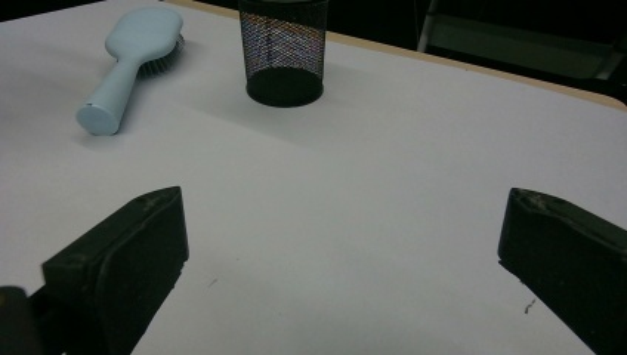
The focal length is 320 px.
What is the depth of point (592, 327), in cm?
6.5
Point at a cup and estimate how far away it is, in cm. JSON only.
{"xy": [284, 24], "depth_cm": 26.8}
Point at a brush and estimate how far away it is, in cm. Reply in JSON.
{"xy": [144, 42], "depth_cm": 33.7}
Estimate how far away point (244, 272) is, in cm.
18.3
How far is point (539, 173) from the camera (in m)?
0.261
